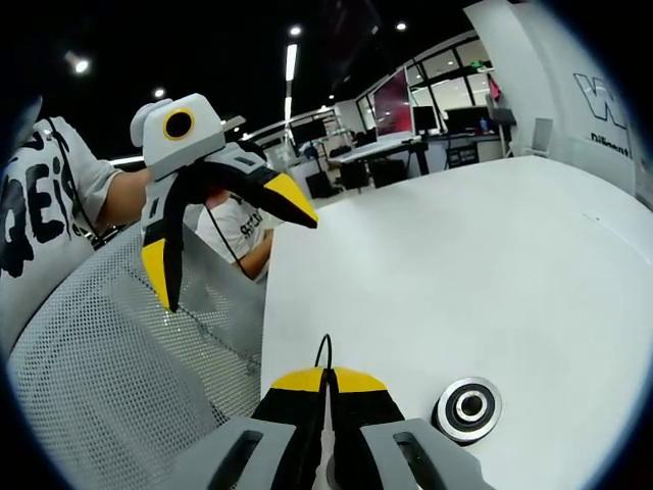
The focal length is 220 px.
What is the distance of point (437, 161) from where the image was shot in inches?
63.85

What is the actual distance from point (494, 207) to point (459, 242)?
0.481 ft

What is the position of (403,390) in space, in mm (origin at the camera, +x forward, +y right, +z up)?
(124, 52, -90)

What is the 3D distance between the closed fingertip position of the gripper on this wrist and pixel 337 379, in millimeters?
37

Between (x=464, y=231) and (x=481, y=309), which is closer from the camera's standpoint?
(x=481, y=309)

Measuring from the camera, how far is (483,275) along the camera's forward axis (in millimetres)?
185

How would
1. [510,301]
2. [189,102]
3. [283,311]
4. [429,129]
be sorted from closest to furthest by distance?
[189,102]
[510,301]
[283,311]
[429,129]

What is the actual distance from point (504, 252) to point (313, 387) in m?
0.256

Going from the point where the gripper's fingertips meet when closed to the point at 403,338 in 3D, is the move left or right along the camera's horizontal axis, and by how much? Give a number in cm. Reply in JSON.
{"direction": "right", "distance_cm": 5.8}

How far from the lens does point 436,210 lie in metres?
0.345

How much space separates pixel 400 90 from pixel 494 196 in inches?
17.12

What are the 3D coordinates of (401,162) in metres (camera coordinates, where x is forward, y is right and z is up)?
(1.843, 0.699, 0.944)

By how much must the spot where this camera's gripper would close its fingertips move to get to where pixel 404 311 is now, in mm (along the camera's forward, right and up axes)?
(61, 66, 15)

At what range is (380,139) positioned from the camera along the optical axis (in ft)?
2.449

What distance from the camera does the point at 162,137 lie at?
11.7 cm

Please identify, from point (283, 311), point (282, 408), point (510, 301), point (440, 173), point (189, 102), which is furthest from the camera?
point (440, 173)

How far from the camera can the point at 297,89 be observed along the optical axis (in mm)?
3133

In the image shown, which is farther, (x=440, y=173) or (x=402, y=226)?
(x=440, y=173)

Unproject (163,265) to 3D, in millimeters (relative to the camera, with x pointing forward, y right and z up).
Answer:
(97, -94, -3)

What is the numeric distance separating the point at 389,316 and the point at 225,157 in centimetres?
20.6

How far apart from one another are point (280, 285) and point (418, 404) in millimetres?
231

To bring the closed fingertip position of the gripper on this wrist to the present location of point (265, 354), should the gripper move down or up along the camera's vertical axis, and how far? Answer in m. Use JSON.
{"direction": "down", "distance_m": 0.030}

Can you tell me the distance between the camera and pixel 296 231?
46.4 cm

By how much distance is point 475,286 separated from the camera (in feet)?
0.583

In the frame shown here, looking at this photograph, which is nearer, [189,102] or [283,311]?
[189,102]

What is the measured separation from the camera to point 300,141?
9.309 ft

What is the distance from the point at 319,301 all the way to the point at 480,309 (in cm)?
16.6
